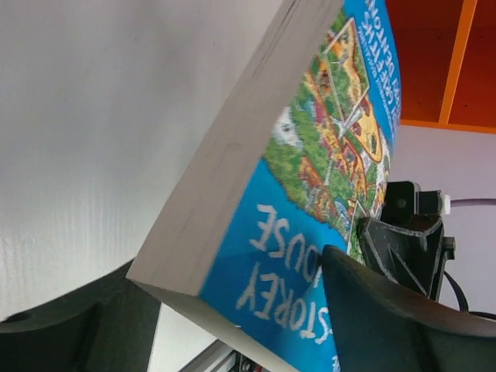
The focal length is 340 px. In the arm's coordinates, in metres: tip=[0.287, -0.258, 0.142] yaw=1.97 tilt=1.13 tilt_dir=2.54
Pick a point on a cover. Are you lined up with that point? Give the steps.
Cover: pixel (320, 175)
Spot straight below the gripper: (62, 207)
Offset right in the image ≈ 0.027 m
Offset up in the image ≈ 0.032 m
Image right, in the arm's axes = (cos(yaw), sin(yaw)) = (cos(1.97), sin(1.97)) = (-0.389, 0.921)
Image up, in the arm's axes = (-sin(yaw), cos(yaw)) = (-0.921, -0.389)
Move = offset right × image right + offset up × image up = 0.027 × (-0.389, 0.921) + 0.032 × (-0.921, -0.389) = (-0.040, 0.012) m
Target = tip + move = (0.287, -0.258) + (-0.040, 0.012) = (0.247, -0.246) m
Length of the move = √((-0.040)² + 0.012²) = 0.042 m
Lined up (within 0.02 m)? 0.042 ≥ 0.02, so no
